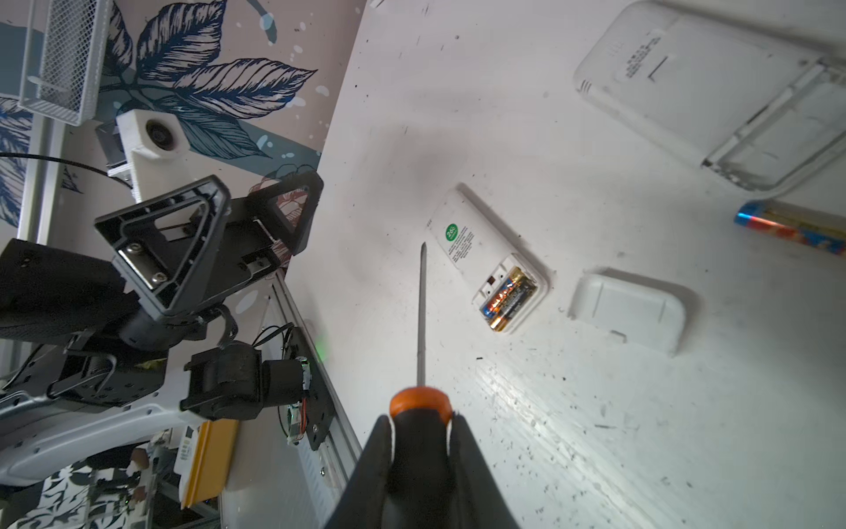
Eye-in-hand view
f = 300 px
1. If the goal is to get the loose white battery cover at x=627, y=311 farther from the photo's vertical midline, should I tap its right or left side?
Left.
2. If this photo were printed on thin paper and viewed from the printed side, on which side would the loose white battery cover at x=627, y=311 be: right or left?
Right.
